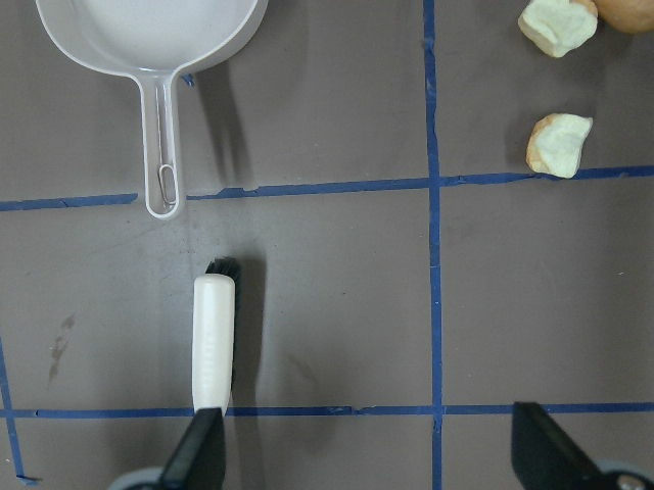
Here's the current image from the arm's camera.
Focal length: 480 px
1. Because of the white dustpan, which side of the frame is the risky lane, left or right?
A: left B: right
A
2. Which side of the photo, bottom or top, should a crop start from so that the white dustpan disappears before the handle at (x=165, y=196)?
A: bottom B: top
B
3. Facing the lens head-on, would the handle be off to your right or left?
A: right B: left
A
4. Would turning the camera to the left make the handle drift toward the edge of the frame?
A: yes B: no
B
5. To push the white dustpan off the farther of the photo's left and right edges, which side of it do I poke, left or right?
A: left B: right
A
